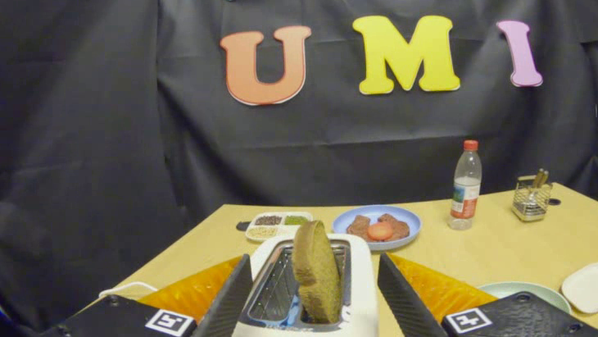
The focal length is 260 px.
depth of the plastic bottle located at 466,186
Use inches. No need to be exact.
20
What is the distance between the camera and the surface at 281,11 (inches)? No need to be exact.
31
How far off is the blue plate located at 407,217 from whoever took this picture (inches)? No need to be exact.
24
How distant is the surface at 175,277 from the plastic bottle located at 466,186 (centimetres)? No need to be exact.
64
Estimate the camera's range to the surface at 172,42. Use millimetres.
765
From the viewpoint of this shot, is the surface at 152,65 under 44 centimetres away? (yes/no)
no
